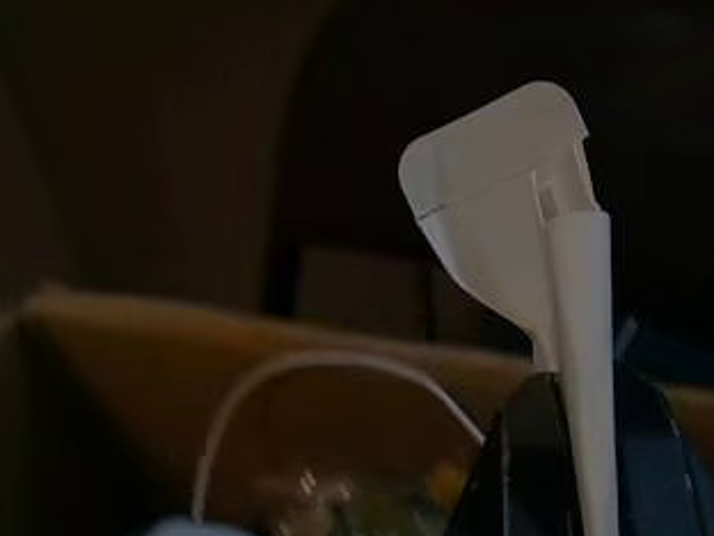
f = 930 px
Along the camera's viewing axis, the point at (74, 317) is 18.4 inches out.
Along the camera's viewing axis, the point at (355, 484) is 17.6 inches out.
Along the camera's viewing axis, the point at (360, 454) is 17.5 inches out.
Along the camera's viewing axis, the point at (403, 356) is 16.0 inches out.
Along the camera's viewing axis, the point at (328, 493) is 17.7 inches out.
